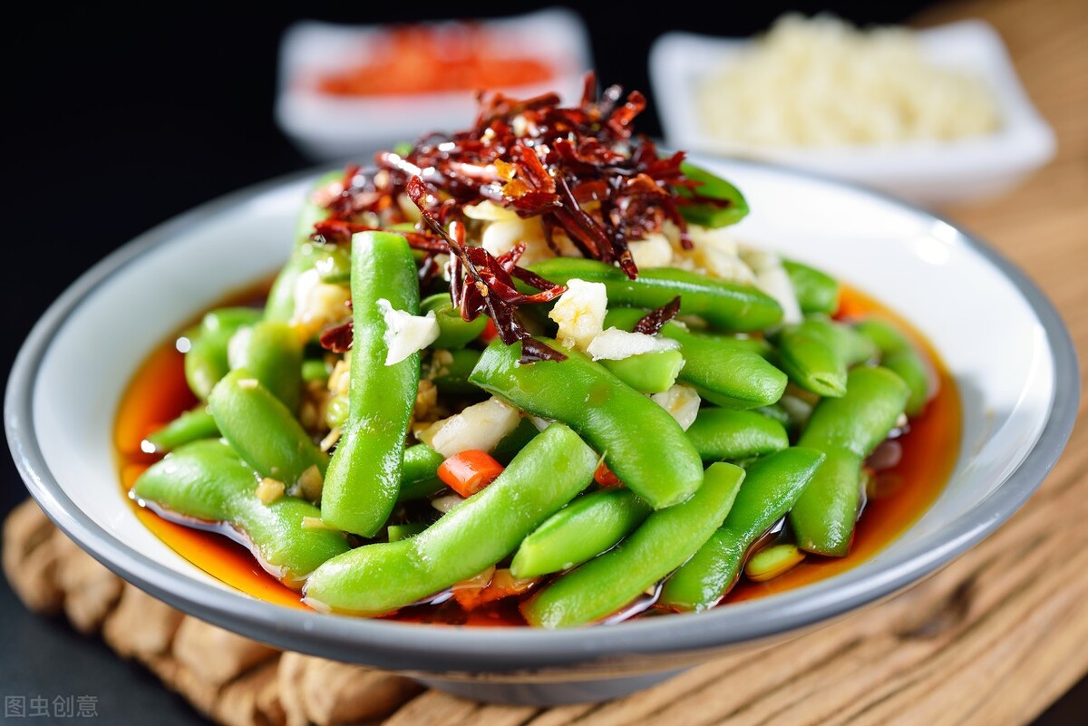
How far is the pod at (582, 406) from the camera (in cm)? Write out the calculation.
Opposite edges: (491, 342), (700, 486)
Real size ≈ 4.6 cm
Size in the image = sqrt((700 - 491)^2 + (486 - 342)^2) = 254 px
Focal length ≈ 1660 px
Distance = focal length * real size / size in the image = 1660 * 4.6 / 254 = 30.1 cm
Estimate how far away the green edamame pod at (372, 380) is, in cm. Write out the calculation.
Opposite edges: (392, 232), (356, 534)
Real size ≈ 5.5 cm
Size in the image = sqrt((392 - 356)^2 + (534 - 232)^2) = 304 px
Distance = focal length * real size / size in the image = 1660 * 5.5 / 304 = 30.0 cm
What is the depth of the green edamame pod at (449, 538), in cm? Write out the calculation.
Opposite edges: (329, 612), (594, 452)
Real size ≈ 5.6 cm
Size in the image = sqrt((594 - 329)^2 + (612 - 452)^2) = 310 px
Distance = focal length * real size / size in the image = 1660 * 5.6 / 310 = 30.0 cm
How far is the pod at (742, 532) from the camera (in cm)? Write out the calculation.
Opposite edges: (799, 447), (680, 611)
Real size ≈ 3.7 cm
Size in the image = sqrt((799 - 680)^2 + (611 - 447)^2) = 203 px
Distance = focal length * real size / size in the image = 1660 * 3.7 / 203 = 30.3 cm
